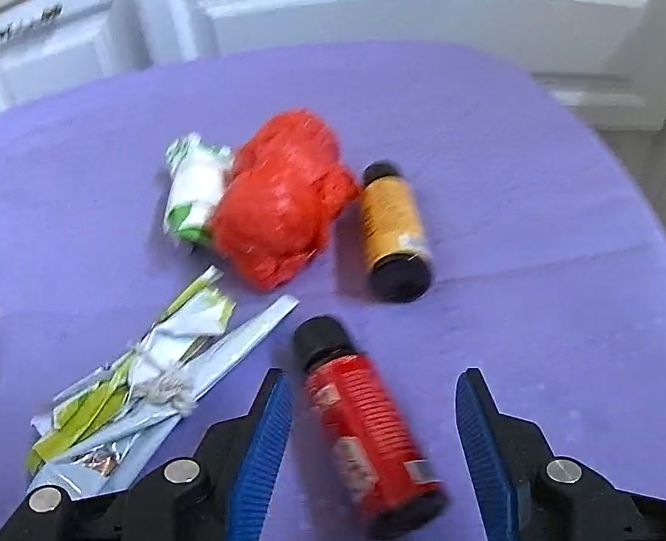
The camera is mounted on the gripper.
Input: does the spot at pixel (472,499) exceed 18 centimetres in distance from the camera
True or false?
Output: False.
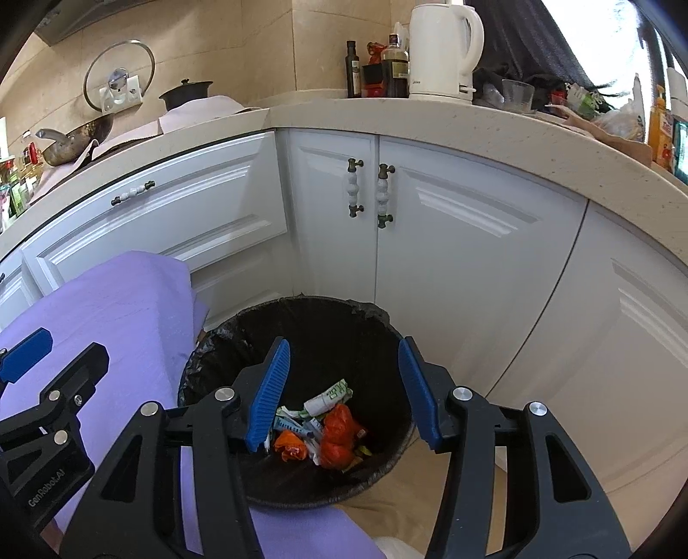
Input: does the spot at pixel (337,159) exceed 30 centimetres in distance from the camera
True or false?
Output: True.
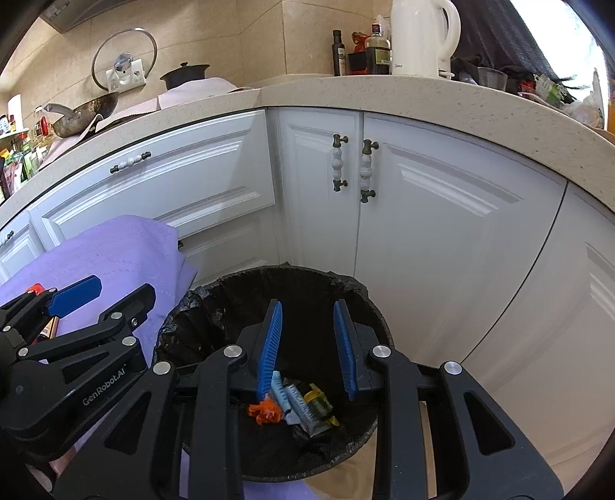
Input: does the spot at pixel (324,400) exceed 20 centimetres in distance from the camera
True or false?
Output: True.
